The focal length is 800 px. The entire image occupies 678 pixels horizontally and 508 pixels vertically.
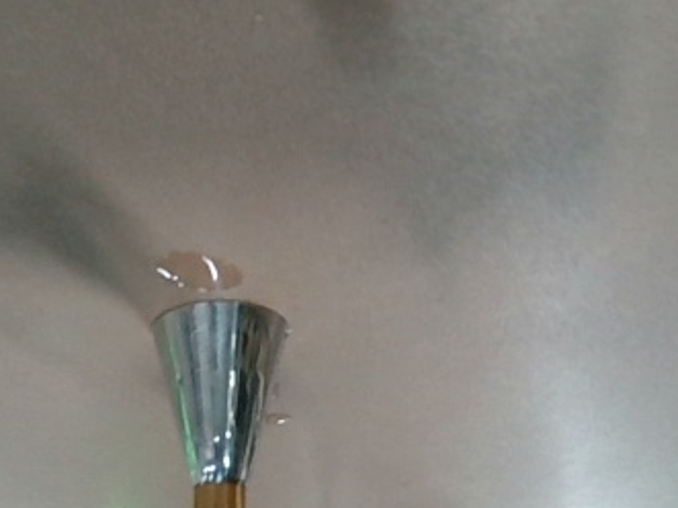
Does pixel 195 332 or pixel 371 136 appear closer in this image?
pixel 371 136

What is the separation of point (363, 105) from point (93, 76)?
0.163ft

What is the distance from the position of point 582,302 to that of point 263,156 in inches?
4.75

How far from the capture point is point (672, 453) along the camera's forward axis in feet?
1.350

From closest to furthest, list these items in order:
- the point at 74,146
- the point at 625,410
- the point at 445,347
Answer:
the point at 74,146 < the point at 445,347 < the point at 625,410

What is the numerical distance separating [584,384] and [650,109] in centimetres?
16.7

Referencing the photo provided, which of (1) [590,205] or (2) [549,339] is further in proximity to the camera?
(2) [549,339]

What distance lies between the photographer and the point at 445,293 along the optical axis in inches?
8.93

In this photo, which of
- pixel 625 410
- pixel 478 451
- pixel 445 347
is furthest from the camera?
pixel 478 451

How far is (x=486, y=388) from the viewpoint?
0.300 meters

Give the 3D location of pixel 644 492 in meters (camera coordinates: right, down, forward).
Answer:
(0.193, 0.151, 0.494)

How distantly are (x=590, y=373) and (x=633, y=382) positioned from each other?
23 mm

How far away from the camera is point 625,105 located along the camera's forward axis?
15.9cm

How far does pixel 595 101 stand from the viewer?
157 millimetres

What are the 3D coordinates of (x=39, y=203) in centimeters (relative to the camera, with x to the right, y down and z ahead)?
(-6.5, -1.1, 17.4)

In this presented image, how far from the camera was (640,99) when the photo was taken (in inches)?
6.19

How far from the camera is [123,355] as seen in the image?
0.819 feet

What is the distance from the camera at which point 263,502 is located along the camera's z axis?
447 millimetres

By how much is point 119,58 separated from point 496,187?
3.42 inches

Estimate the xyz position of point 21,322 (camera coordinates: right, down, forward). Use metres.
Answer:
(-0.090, 0.020, 0.224)

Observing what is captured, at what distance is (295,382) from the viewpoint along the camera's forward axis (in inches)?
11.03

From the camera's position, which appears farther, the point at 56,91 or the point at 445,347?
the point at 445,347

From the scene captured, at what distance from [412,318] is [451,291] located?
0.019 meters
